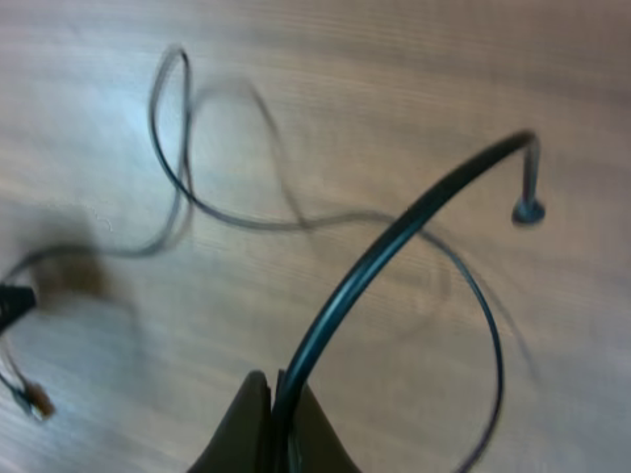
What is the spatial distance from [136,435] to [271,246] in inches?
7.04

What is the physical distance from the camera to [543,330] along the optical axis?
27.3 cm

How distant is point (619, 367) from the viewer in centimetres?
26.8

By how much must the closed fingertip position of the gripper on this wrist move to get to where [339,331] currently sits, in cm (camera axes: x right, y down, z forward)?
(2.4, 2.9, 19.5)

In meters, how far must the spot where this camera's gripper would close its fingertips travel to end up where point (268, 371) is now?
0.212

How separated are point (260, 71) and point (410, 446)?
0.273m

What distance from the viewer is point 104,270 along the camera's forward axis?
1.031 feet

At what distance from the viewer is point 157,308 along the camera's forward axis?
1.011 feet

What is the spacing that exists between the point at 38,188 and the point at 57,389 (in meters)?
0.162

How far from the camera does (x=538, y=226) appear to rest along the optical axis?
0.898 feet

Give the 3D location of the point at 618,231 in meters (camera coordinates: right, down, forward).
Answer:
(0.179, -0.003, 0.268)

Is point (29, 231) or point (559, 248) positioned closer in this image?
point (559, 248)

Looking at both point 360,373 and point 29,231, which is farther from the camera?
point 29,231

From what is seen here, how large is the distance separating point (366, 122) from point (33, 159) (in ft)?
0.865

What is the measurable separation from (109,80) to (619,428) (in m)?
0.414

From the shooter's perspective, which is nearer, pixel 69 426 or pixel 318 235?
pixel 318 235

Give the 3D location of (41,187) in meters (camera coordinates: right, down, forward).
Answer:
(-0.220, -0.040, 0.322)

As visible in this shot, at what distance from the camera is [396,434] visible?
0.936 ft

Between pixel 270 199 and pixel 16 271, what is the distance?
0.724ft

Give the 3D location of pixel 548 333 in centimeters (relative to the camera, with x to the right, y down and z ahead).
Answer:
(14.2, 5.9, 27.3)

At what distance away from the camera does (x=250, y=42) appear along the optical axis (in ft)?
0.980

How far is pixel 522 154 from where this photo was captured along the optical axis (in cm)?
27.3

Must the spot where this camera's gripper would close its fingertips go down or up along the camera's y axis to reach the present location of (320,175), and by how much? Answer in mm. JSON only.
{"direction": "up", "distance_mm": 76}

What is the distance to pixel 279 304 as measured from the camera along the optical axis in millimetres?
296

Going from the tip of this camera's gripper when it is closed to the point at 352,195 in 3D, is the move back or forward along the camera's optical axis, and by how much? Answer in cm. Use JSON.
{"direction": "forward", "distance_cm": 19.4}
